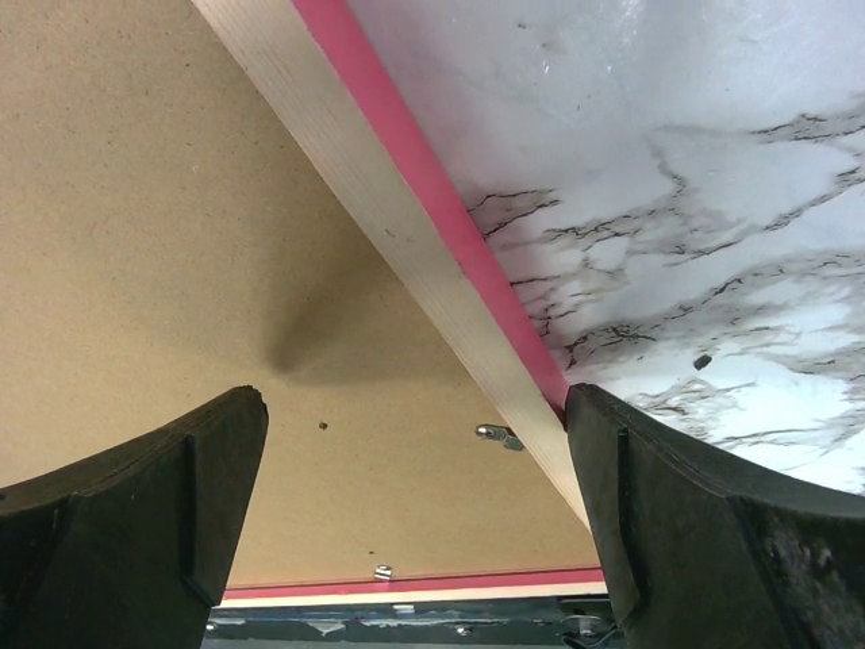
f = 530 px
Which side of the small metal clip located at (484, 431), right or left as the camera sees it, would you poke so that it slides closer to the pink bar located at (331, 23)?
right
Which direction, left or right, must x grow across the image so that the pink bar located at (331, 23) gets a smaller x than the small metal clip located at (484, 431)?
right
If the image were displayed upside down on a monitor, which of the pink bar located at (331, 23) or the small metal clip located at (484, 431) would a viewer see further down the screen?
the pink bar
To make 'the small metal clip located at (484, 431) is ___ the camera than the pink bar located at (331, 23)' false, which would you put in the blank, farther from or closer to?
closer to
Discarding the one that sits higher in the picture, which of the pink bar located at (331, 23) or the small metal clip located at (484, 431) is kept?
the small metal clip
